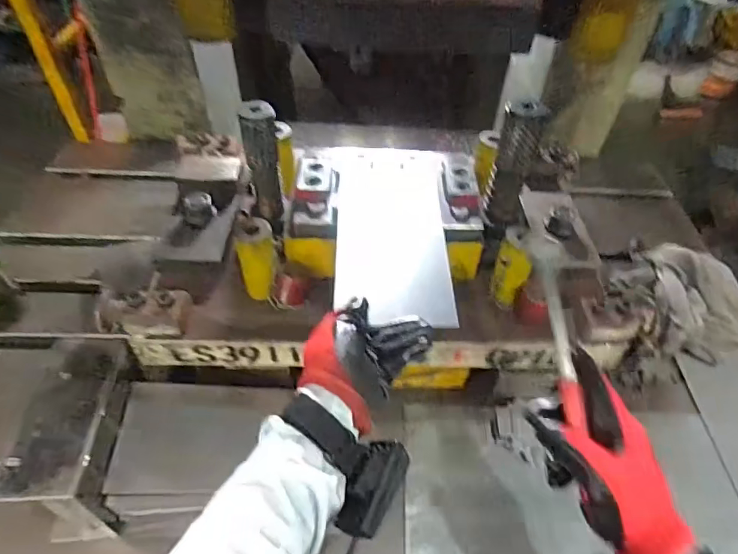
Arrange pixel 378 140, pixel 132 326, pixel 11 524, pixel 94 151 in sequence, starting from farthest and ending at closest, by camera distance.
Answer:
pixel 378 140 → pixel 94 151 → pixel 11 524 → pixel 132 326

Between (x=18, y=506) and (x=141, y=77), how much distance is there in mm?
757

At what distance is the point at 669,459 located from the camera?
1.933 feet

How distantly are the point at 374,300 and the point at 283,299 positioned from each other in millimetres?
129

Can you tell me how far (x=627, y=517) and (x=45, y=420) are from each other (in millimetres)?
531

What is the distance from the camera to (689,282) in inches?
29.62

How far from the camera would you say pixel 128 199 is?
3.513ft

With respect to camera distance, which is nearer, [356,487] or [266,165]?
[356,487]

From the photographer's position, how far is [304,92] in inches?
94.00

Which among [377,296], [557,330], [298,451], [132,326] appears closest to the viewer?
[298,451]

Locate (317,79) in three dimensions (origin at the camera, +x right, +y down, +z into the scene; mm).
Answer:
(-251, -976, 2395)

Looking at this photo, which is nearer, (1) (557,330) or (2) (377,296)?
(1) (557,330)

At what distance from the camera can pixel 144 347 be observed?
1.833 feet

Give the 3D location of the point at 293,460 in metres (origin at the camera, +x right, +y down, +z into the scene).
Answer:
(-0.051, 0.125, 0.331)

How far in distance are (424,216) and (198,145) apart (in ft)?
1.266

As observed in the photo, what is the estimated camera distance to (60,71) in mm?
1096

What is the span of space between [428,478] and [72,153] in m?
1.136

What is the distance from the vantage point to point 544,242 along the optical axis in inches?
16.90

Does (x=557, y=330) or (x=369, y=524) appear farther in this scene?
(x=557, y=330)

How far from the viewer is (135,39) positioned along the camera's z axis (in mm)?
922

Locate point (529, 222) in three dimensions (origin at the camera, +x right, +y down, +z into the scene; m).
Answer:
(0.224, -0.076, 0.657)

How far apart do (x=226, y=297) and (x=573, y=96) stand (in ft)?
2.662

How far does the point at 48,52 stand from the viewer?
1.058 metres
